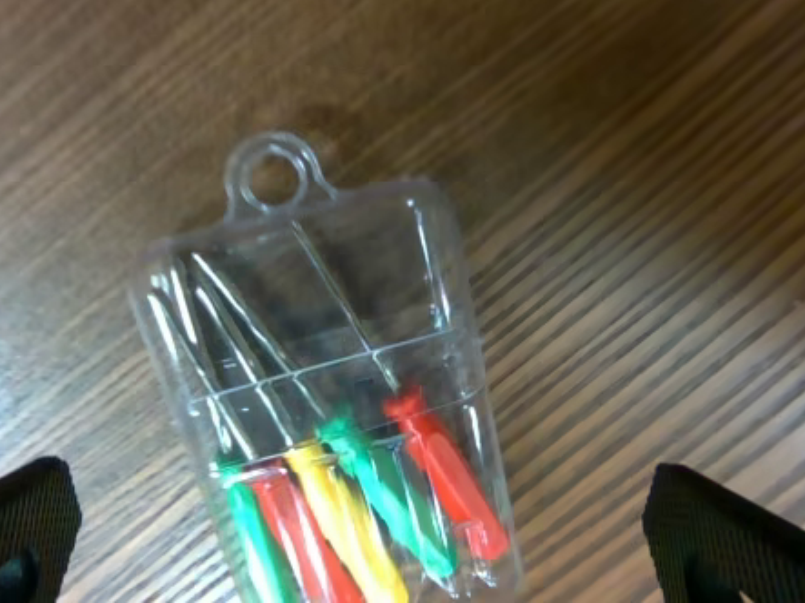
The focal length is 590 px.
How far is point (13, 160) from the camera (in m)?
0.13
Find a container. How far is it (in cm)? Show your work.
Pixel: (306, 309)
Opposite edges: (170, 407), (481, 349)
Span in pixels = √((481 - 170)² + (407 - 349)²) = 316 px
Physical span ≈ 8.1 cm
Distance = focal length × physical span / span in pixels = 590 × 8.1 / 316 = 15.1 cm
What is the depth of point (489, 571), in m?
0.17
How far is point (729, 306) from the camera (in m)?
0.16
